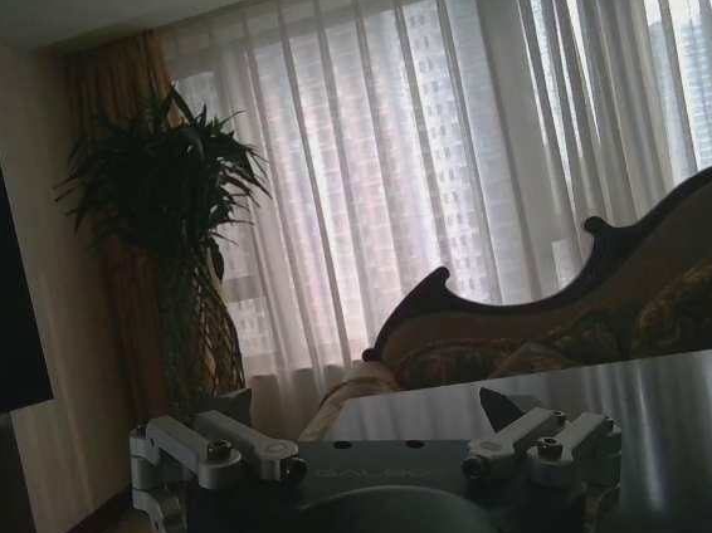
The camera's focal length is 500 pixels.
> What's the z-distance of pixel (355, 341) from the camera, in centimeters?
about 244.6 centimeters
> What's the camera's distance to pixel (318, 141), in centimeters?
about 244.1 centimeters
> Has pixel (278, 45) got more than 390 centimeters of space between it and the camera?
nope
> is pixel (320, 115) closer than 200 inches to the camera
yep
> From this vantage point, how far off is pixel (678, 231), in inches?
about 64.6 inches
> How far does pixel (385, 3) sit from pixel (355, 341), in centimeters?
about 162.1 centimeters
